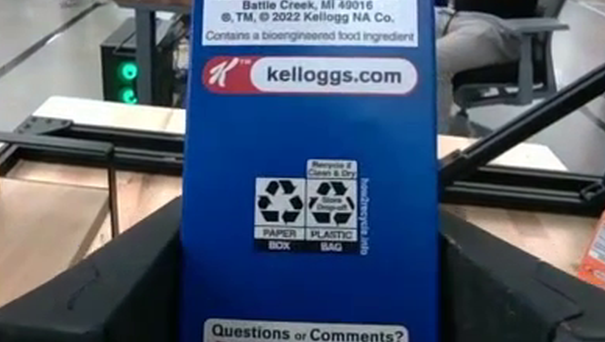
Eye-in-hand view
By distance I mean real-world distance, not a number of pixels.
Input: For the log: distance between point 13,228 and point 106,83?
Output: 1941 millimetres
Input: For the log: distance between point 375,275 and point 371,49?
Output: 36 millimetres
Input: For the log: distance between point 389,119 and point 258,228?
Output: 28 millimetres
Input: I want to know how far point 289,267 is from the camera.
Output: 82 millimetres
